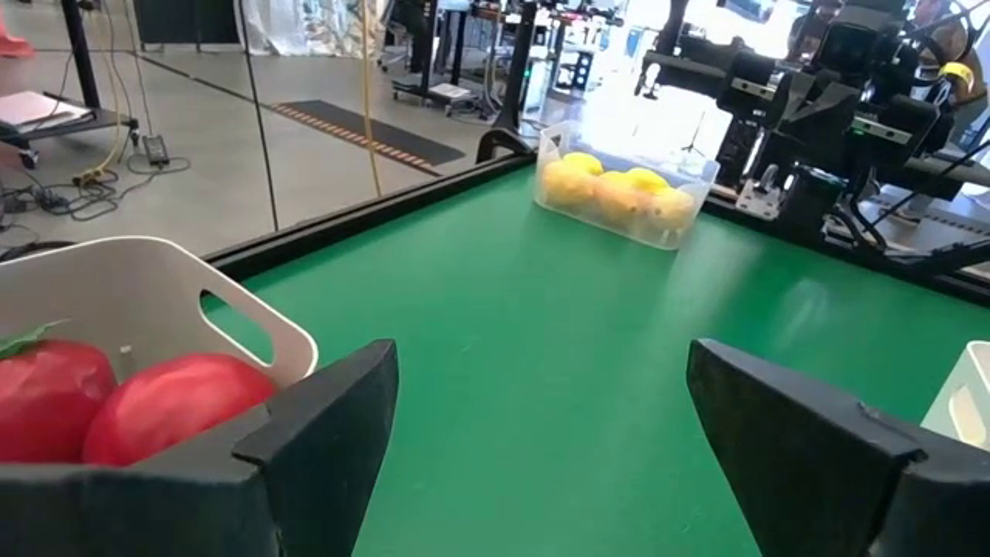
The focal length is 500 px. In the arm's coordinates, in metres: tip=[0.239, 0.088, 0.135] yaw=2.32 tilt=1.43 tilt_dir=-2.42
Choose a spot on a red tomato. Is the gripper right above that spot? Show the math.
Red tomato: pixel (197, 389)
Going straight down, the gripper lands: below the picture
Gap right in the picture ≈ -0.110 m
Gap up in the picture ≈ 0.056 m
Picture right, in the arm's axes = (cos(yaw), sin(yaw)) = (cos(2.32), sin(2.32)) = (-0.681, 0.732)
Picture up, in the arm's axes = (-sin(yaw), cos(yaw)) = (-0.732, -0.681)
Move = gap right · picture right + gap up · picture up = -0.110 · (-0.681, 0.732) + 0.056 · (-0.732, -0.681) = (0.034, -0.119) m
Goal = tip + move = (0.239, 0.088) + (0.034, -0.119) = (0.273, -0.031) m
Length of the move = √(0.034² + (-0.119)²) = 0.124 m
Lined up (within 0.02 m)? 0.124 ≥ 0.02, so no
